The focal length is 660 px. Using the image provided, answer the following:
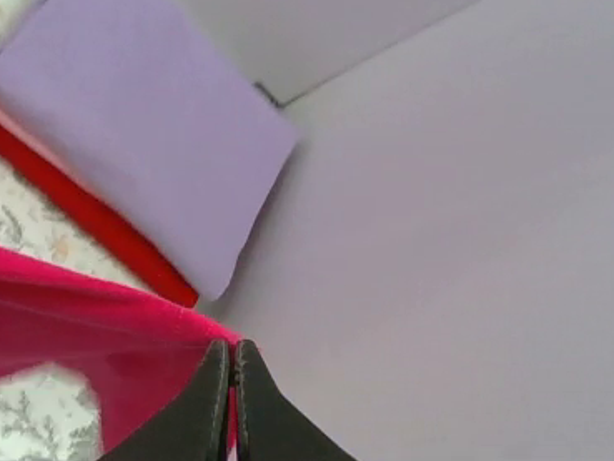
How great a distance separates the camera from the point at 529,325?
0.40 meters

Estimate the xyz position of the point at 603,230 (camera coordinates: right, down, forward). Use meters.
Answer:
(0.173, 0.001, 0.404)

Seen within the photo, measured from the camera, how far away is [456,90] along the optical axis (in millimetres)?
575

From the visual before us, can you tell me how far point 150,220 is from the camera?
1.669 feet

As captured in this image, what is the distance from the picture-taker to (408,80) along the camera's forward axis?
24.89 inches

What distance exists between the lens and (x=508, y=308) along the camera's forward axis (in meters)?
0.41

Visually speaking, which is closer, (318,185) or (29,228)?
(29,228)

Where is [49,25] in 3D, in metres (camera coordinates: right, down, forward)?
(-0.188, -0.149, 0.466)

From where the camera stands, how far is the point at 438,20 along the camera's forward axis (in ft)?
2.15

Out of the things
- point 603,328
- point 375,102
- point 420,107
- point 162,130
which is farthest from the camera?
point 375,102

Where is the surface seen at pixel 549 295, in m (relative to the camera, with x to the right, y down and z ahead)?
(0.142, 0.039, 0.399)

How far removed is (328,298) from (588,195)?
0.655 ft

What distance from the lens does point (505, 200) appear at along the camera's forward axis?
1.534ft

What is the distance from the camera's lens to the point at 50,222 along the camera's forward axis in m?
0.50

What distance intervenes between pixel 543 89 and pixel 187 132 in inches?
11.10

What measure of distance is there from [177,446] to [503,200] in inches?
16.36

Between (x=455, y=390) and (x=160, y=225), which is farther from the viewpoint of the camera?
(x=160, y=225)

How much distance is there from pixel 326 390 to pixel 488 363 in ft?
0.40

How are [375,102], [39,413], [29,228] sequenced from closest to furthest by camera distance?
[39,413] → [29,228] → [375,102]

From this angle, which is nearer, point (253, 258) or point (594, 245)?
point (594, 245)

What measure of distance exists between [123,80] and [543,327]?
0.35 metres

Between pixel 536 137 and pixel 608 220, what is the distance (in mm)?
100

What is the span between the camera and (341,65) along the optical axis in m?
0.72
